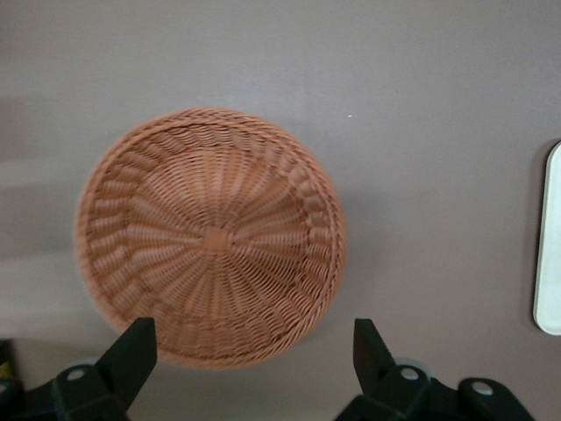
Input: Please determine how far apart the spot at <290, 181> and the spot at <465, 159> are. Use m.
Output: 0.220m.
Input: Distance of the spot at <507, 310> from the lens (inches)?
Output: 18.1in.
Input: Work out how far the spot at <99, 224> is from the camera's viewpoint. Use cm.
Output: 37.5cm.
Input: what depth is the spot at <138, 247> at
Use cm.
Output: 40.9cm.
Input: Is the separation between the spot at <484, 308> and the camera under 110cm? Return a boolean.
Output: True
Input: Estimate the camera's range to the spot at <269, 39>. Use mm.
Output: 381mm.
